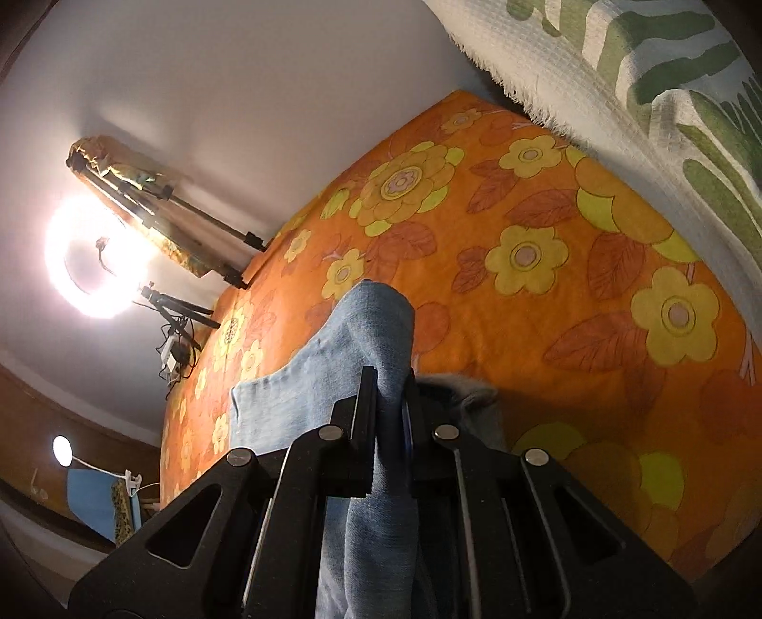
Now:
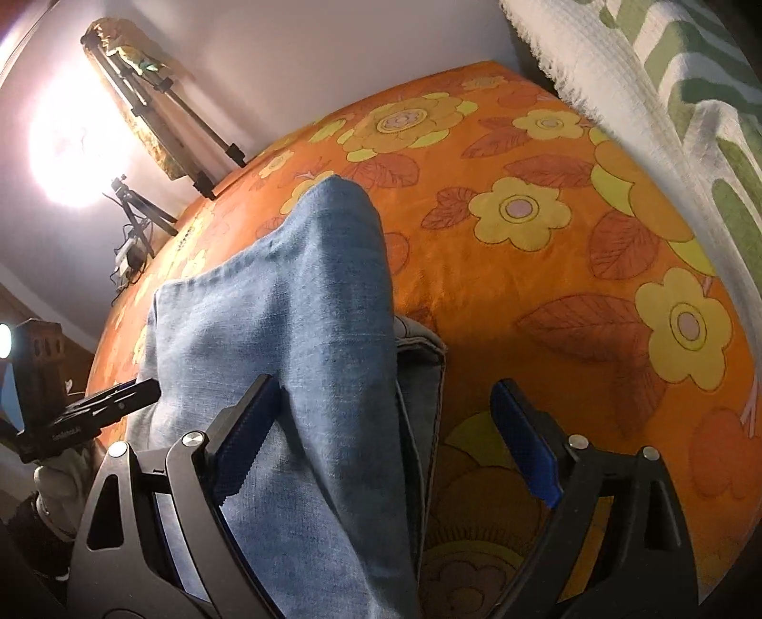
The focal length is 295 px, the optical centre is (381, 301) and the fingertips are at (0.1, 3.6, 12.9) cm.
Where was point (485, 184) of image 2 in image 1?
[493, 239]
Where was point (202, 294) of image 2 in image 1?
[277, 391]
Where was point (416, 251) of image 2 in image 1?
[454, 315]
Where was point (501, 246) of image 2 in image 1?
[519, 295]
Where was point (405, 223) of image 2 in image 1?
[438, 292]
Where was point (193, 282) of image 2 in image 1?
[267, 381]
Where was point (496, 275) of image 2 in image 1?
[521, 322]
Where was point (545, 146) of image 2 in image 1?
[533, 183]
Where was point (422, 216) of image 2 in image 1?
[451, 282]
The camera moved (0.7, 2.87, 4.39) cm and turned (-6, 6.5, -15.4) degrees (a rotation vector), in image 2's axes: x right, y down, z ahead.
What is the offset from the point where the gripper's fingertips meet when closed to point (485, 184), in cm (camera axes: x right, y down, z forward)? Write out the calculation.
In image 1: (493, 239)
Lens distortion: too large to triangulate
Depth ≈ 18.0 cm
Right of the camera ≈ 7.0 cm
Down from the camera ≈ -7.9 cm
Offset = (right, down, depth) - fingertips = (7.0, -7.9, 18.0) - (0.1, 3.6, 12.9) = (6.9, -11.5, 5.1) cm
Between the fingers? no
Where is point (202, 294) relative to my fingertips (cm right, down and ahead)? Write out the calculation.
In image 1: (277, 391)
Lens distortion: too large to triangulate
Depth ≈ 16.0 cm
Right of the camera ≈ -11.3 cm
Down from the camera ≈ -0.4 cm
Offset = (right, down, depth) - fingertips = (-11.3, -0.4, 16.0) - (0.1, 3.6, 12.9) = (-11.4, -4.0, 3.1) cm
Between the fingers? no
